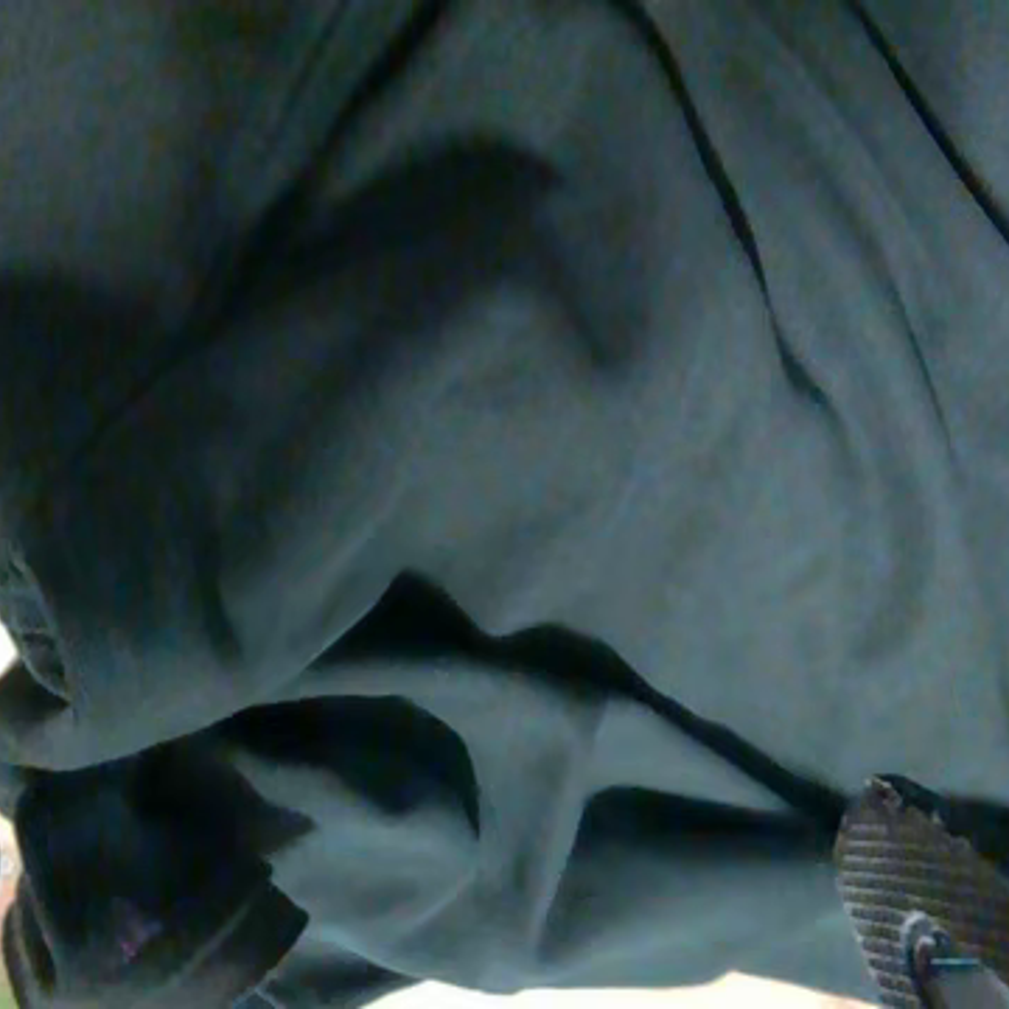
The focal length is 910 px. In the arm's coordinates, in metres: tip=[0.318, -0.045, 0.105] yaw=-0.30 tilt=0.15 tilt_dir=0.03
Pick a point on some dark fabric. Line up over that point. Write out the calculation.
Dark fabric: pixel (589, 405)
Where the gripper would land: (347, 494)
Gap right in the picture: about 0.050 m
Gap up in the picture: about 0.014 m
Picture right, in the arm's axes = (cos(yaw), sin(yaw)) = (cos(-0.30), sin(-0.30)) = (0.955, -0.296)
Picture up, in the arm's axes = (-sin(yaw), cos(yaw)) = (0.296, 0.955)
Move = gap right * picture right + gap up * picture up = 0.050 * (0.955, -0.296) + 0.014 * (0.296, 0.955) = (0.052, -0.001) m
Goal = tip + move = (0.318, -0.045) + (0.052, -0.001) = (0.370, -0.046) m
Distance to move = sqrt(0.052^2 + (-0.001)^2) = 0.052 m
Lined up before the move (within 0.02 m)? 0.052 >= 0.02, so no
